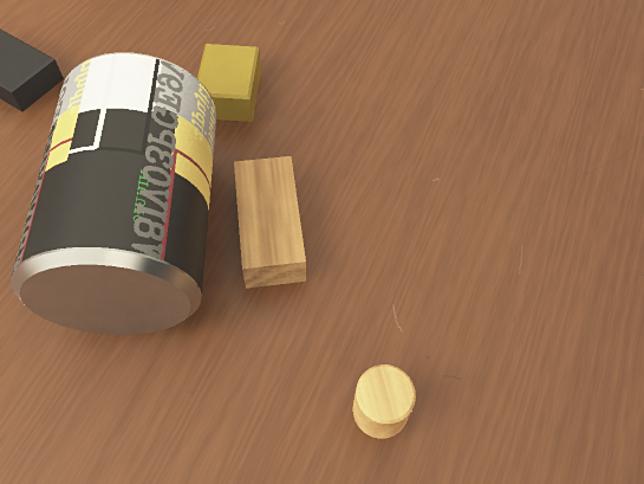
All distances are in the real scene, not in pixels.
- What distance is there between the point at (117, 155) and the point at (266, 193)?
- 3.1in
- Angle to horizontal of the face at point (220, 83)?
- 0°
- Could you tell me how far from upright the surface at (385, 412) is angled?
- 90°
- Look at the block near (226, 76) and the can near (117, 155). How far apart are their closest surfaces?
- 0.8in
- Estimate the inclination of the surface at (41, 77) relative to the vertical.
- 1°
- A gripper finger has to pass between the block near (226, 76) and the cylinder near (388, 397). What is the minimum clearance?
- 6.4in
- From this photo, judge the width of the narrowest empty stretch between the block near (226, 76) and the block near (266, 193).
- 1.6in
